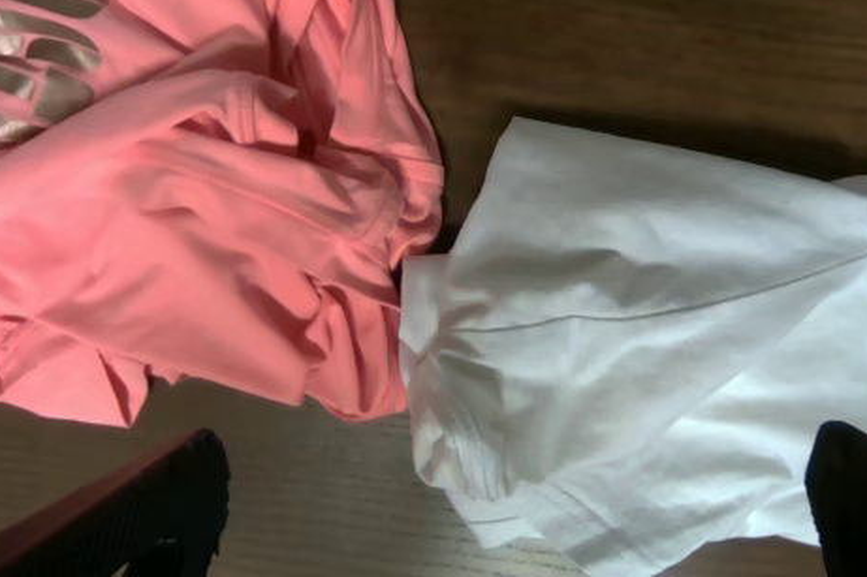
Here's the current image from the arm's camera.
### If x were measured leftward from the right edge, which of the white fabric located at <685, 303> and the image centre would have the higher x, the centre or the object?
The centre.

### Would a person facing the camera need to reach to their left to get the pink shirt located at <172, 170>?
No.

